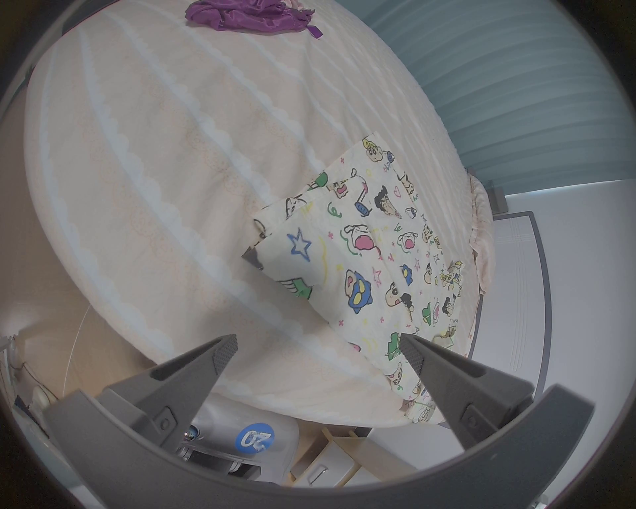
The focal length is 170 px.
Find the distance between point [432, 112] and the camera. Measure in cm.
about 64.1 centimetres

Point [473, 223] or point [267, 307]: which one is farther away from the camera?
point [473, 223]

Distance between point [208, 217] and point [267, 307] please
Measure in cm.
about 8.9 centimetres

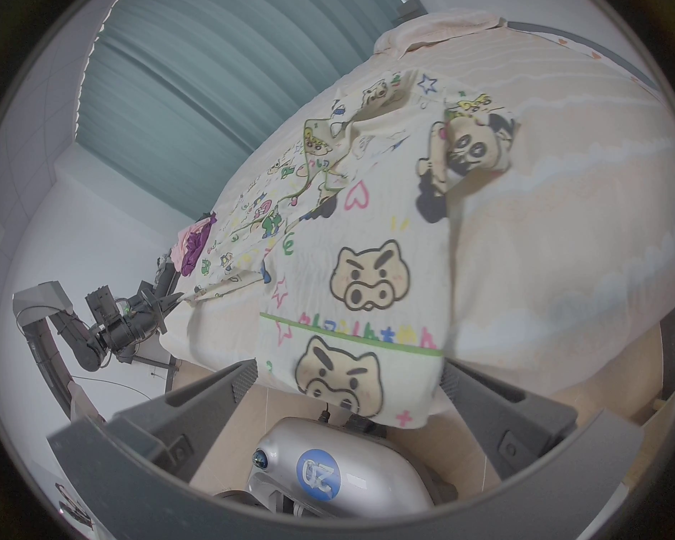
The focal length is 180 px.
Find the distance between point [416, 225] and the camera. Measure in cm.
about 9.5 centimetres

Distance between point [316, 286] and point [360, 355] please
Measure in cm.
about 5.3 centimetres

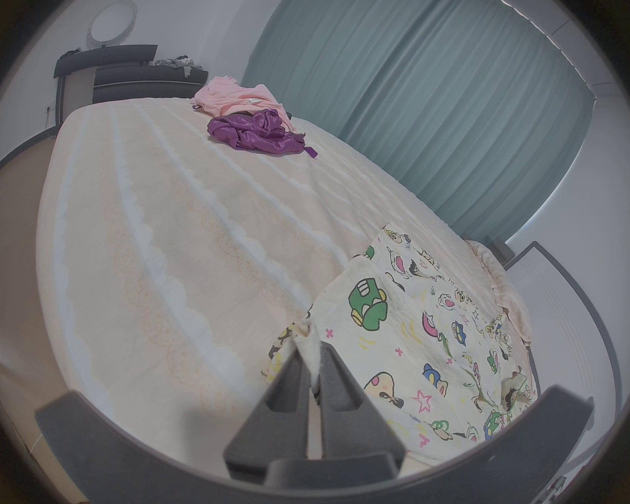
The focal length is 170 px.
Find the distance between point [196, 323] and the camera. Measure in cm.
about 9.0 centimetres

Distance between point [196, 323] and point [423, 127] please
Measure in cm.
about 171.3 centimetres

